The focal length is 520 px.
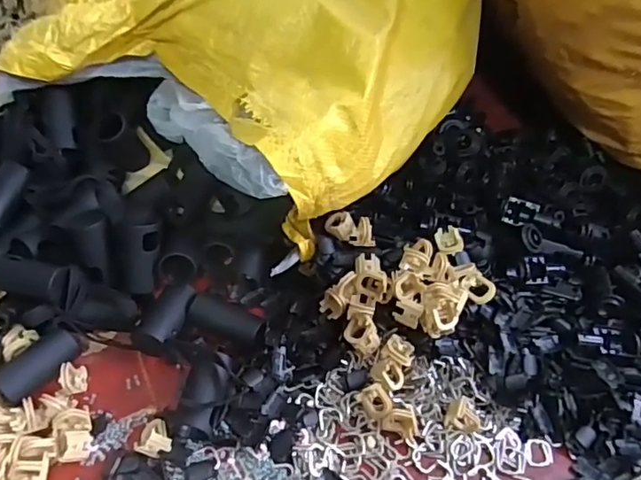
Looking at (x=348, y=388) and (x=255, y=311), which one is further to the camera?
(x=255, y=311)

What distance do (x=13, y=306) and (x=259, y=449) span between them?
0.224 m

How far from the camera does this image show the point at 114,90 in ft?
1.644

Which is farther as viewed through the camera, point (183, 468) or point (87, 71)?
point (87, 71)

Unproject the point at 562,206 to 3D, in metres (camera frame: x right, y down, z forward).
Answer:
(0.223, -0.031, 0.481)

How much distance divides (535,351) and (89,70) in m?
0.452

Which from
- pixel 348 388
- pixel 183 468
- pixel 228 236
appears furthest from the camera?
pixel 228 236

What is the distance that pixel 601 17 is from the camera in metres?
0.429

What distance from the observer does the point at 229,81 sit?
42.4 cm

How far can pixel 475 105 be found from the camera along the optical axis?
24.80 inches

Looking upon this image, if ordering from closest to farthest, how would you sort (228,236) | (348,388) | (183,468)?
1. (183,468)
2. (348,388)
3. (228,236)

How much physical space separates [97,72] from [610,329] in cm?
49.7

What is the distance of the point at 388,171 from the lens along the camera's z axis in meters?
0.441

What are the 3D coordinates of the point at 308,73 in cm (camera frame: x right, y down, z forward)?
(-1.0, -13.2, 40.7)

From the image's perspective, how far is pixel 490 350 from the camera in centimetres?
41.6

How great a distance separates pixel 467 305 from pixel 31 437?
0.346 m

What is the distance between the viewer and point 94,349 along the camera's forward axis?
0.428 meters

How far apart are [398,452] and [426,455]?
2.2 cm

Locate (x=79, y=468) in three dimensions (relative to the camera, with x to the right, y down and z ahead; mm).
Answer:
(-175, 166, 371)

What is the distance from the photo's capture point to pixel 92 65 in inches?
17.93

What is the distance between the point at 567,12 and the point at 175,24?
0.335 meters

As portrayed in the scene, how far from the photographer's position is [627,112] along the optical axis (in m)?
0.472
